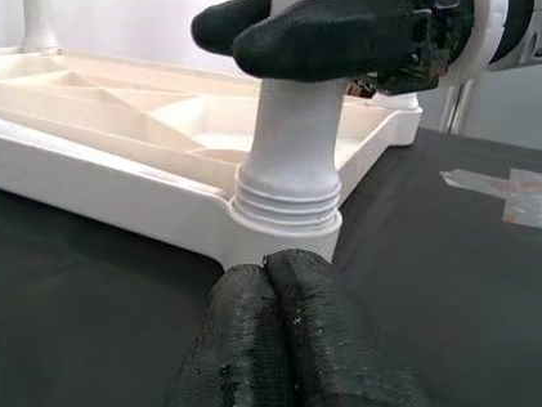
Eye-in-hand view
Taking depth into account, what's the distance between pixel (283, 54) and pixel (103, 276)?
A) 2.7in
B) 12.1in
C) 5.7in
C)
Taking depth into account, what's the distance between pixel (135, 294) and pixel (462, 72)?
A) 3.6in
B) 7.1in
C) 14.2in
B)
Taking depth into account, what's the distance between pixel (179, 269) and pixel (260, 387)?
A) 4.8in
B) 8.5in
B)
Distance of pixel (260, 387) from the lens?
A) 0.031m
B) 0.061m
B)
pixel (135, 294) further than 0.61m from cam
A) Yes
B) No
B)
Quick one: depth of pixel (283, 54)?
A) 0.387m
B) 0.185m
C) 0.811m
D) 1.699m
B)
